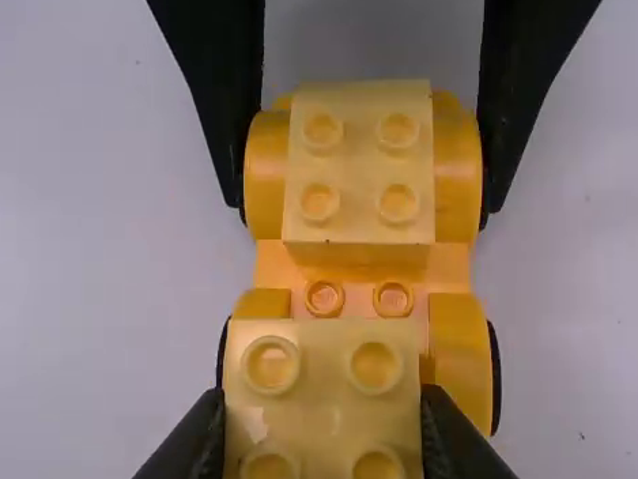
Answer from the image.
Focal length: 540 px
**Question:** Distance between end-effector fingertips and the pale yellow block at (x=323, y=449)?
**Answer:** About 1.3 centimeters

